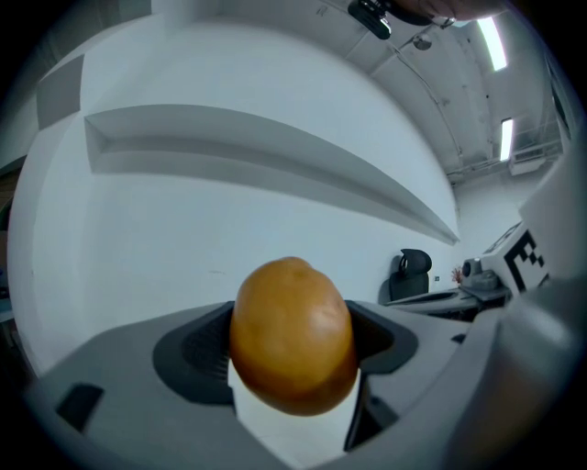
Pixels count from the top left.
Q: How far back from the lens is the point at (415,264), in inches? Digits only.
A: 26.6
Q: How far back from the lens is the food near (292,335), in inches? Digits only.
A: 2.3
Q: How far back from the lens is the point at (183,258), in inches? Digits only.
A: 13.5
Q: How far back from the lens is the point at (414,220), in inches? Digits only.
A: 37.6
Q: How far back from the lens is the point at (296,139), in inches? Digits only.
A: 15.9
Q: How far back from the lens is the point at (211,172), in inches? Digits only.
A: 15.5
